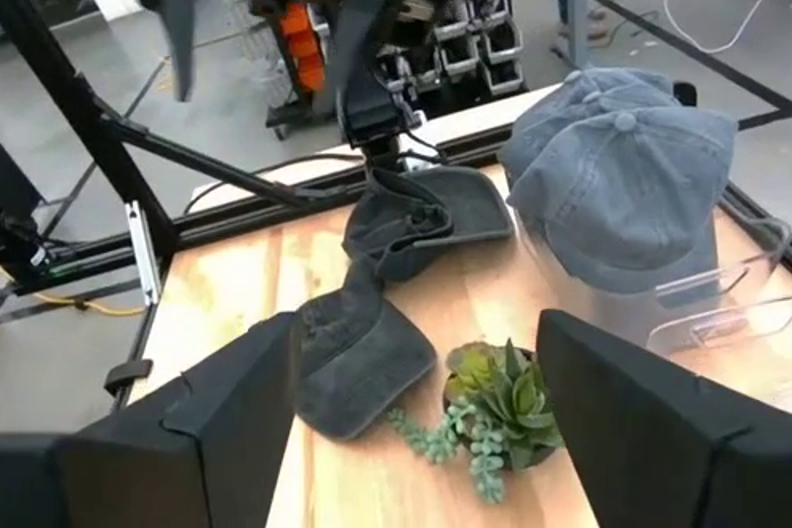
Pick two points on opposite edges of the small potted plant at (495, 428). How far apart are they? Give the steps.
Actual size ≈ 9.5 cm
Edge pixels: (448, 374), (529, 467)
Size in pixels = sqrt((529 - 448)^2 + (467 - 374)^2) = 123 px
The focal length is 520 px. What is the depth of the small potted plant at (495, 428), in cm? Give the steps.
Depth = focal length * actual size / size in pixels = 520 * 9.5 / 123 = 40.2 cm
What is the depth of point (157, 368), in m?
0.64
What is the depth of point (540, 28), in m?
3.22
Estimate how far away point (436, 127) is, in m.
0.89
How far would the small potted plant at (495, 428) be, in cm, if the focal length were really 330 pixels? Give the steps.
Depth = focal length * actual size / size in pixels = 330 * 9.5 / 123 = 25.5 cm
